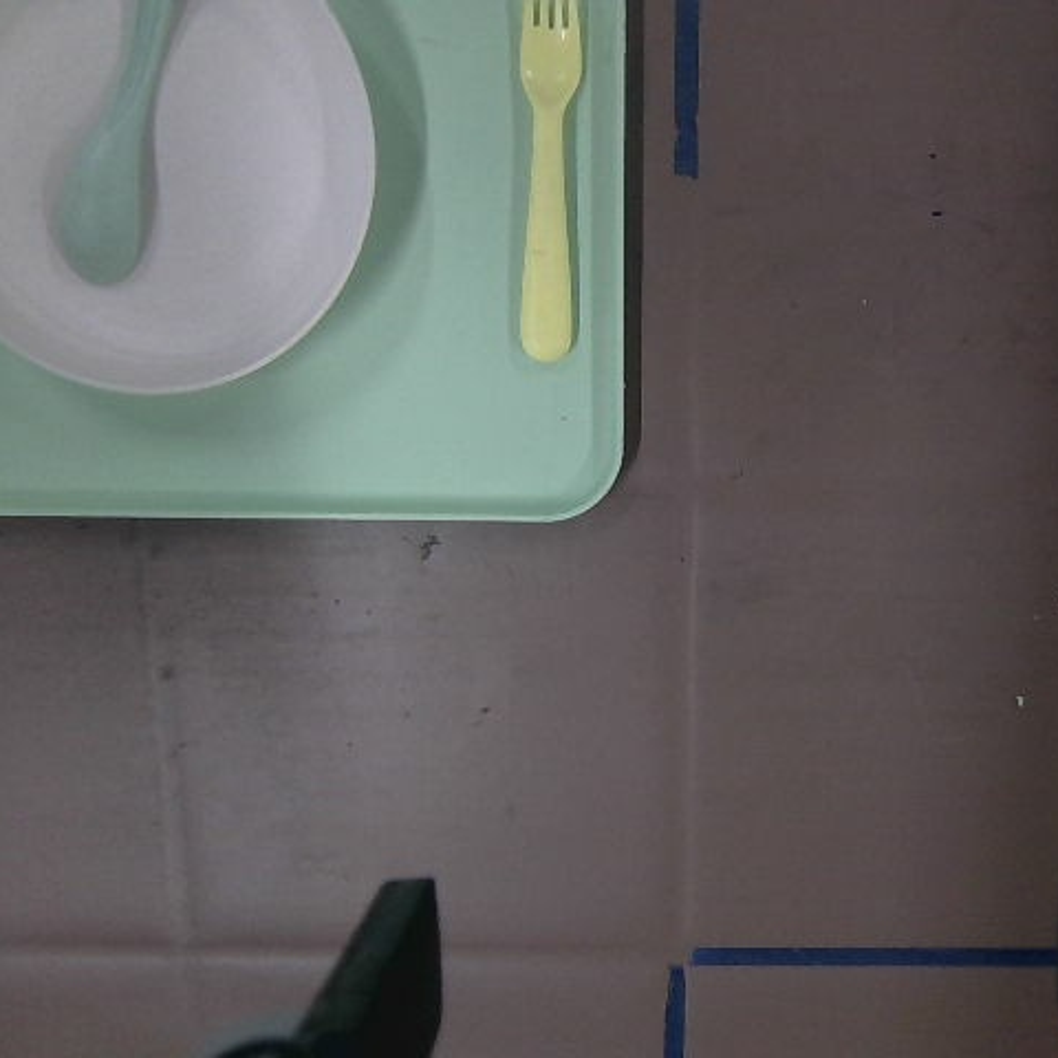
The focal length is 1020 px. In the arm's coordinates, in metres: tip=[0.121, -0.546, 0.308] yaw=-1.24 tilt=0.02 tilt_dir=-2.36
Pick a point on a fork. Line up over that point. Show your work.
Fork: at (543, 230)
Going straight down, the gripper lands at: (693, 574)
Error right in the image: about -0.062 m
Error up in the image: about 0.152 m
Image right, in the arm's axes = (cos(yaw), sin(yaw)) = (cos(-1.24), sin(-1.24)) = (0.325, -0.946)
Image up, in the arm's axes = (-sin(yaw), cos(yaw)) = (0.946, 0.325)
Move = error right * image right + error up * image up = -0.062 * (0.325, -0.946) + 0.152 * (0.946, 0.325) = (0.124, 0.108) m
New position = tip + move = (0.121, -0.546) + (0.124, 0.108) = (0.245, -0.438) m
Length of the move = sqrt(0.124^2 + 0.108^2) = 0.164 m
Lined up already (within 0.02 m)? 0.164 >= 0.02, so no
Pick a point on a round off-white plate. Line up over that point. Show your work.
Round off-white plate: at (263, 131)
Going straight down, the gripper lands at: (693, 574)
Error right in the image: about -0.177 m
Error up in the image: about 0.195 m
Image right, in the arm's axes = (cos(yaw), sin(yaw)) = (cos(-1.24), sin(-1.24)) = (0.325, -0.946)
Image up, in the arm's axes = (-sin(yaw), cos(yaw)) = (0.946, 0.325)
Move = error right * image right + error up * image up = -0.177 * (0.325, -0.946) + 0.195 * (0.946, 0.325) = (0.127, 0.231) m
New position = tip + move = (0.121, -0.546) + (0.127, 0.231) = (0.248, -0.315) m
Length of the move = sqrt(0.127^2 + 0.231^2) = 0.264 m
Lined up already (within 0.02 m)? 0.264 >= 0.02, so no
